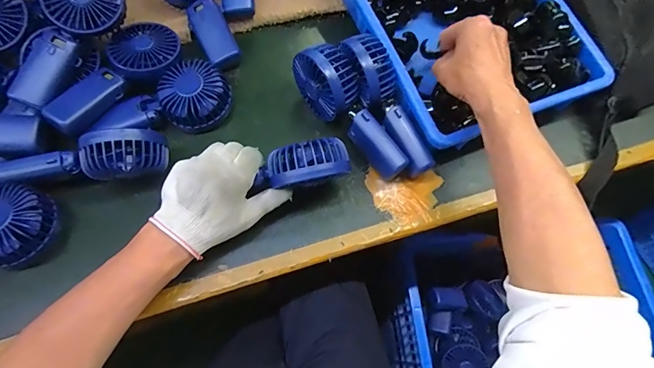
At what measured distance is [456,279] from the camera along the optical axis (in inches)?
31.39

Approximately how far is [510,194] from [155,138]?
34.8cm

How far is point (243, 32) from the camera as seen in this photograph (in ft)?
1.783

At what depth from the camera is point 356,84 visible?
0.451 m

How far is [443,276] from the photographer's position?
2.622ft

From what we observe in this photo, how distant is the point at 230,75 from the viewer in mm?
518

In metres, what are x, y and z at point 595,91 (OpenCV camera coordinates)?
(0.320, -0.111, 0.484)

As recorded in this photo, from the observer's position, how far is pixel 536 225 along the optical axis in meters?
0.315

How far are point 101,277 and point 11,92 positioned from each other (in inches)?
9.77

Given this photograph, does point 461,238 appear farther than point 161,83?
Yes

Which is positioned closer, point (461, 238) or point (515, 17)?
point (515, 17)

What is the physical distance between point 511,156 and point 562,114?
0.788 ft

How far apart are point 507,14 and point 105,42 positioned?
1.680ft

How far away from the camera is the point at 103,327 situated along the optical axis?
0.359 m

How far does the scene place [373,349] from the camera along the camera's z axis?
0.517 m

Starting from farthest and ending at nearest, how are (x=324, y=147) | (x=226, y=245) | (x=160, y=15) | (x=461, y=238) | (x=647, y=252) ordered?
(x=647, y=252) → (x=461, y=238) → (x=160, y=15) → (x=226, y=245) → (x=324, y=147)

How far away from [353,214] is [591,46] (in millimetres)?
352

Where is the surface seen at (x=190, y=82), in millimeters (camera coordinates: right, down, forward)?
(-165, -122, 461)

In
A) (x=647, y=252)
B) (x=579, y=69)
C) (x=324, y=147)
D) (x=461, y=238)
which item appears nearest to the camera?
(x=324, y=147)

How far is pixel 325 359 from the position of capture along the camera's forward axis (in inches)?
19.75

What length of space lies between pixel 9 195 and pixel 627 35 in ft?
2.410

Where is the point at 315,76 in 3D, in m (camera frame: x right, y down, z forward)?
(-0.015, -0.125, 0.453)
